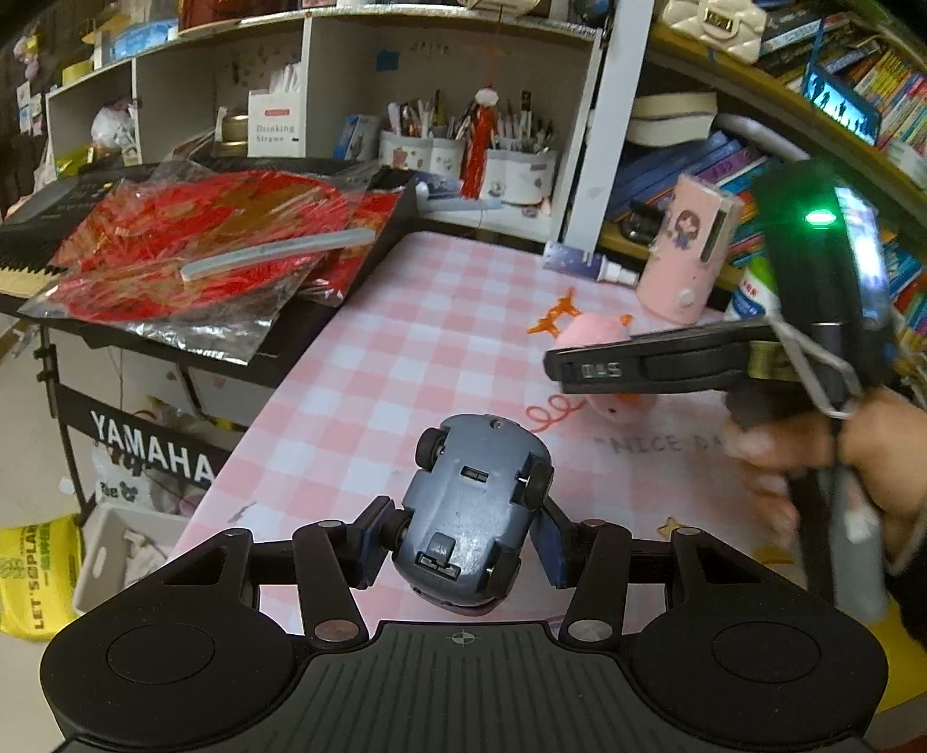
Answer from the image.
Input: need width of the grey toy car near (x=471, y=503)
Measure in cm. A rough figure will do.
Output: 4 centimetres wide.
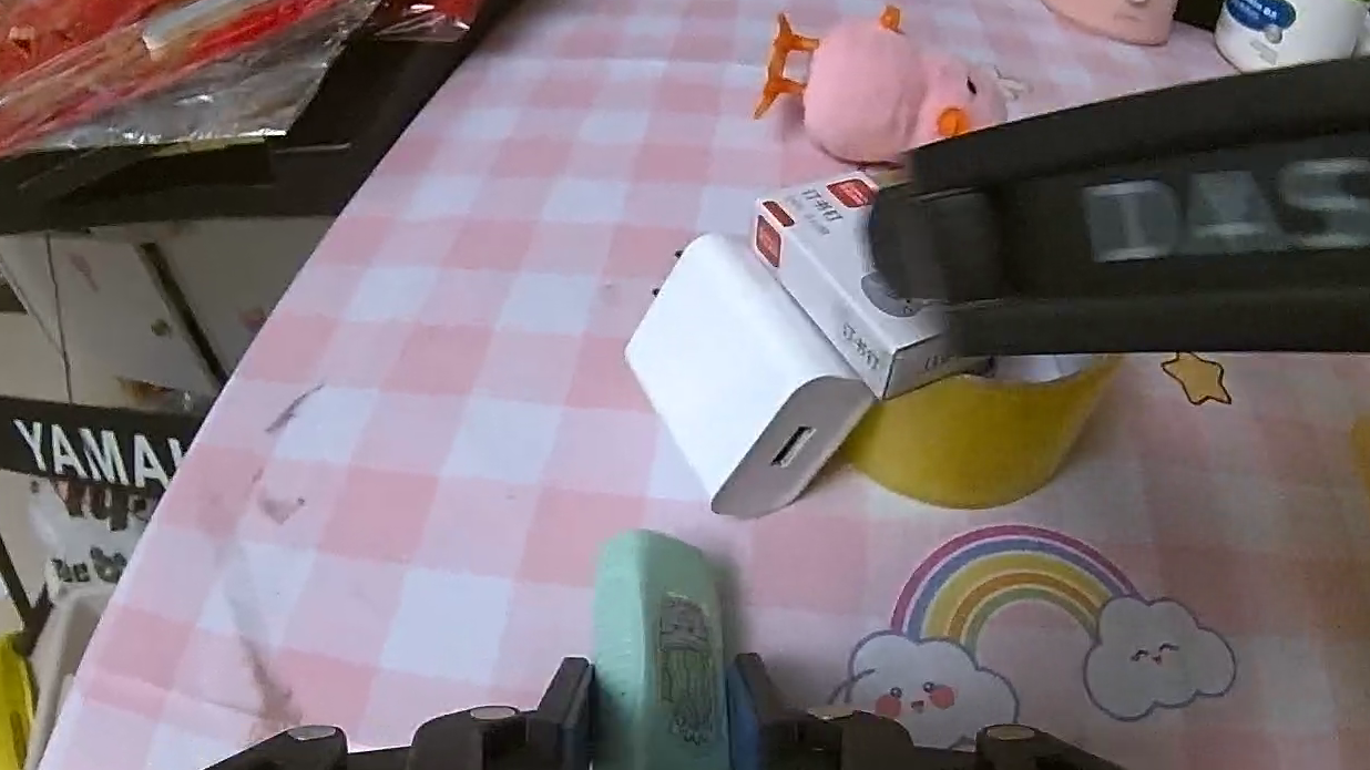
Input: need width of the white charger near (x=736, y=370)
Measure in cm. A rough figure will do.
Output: 6 centimetres wide.
